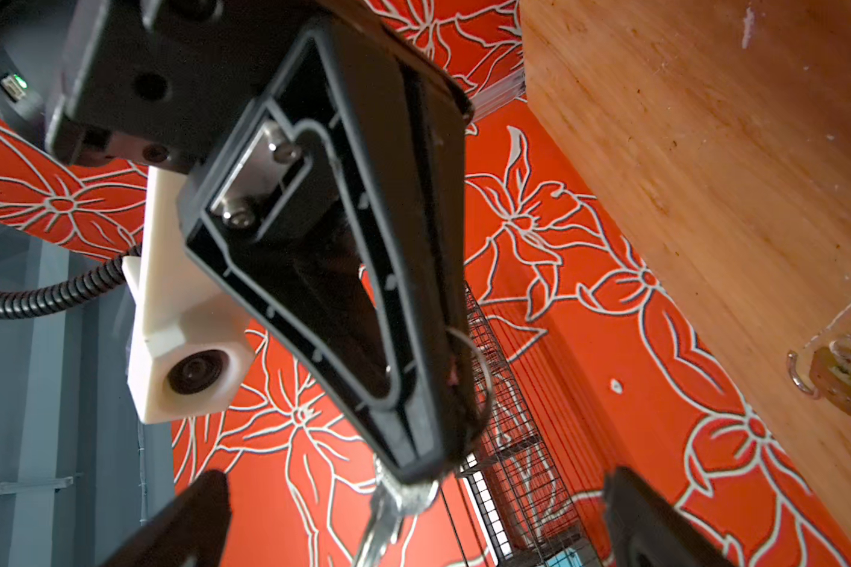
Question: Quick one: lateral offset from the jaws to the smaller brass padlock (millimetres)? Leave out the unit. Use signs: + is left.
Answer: -368

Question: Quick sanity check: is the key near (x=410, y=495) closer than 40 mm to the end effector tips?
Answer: yep

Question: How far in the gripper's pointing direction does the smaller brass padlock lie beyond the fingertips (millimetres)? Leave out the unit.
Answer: 200

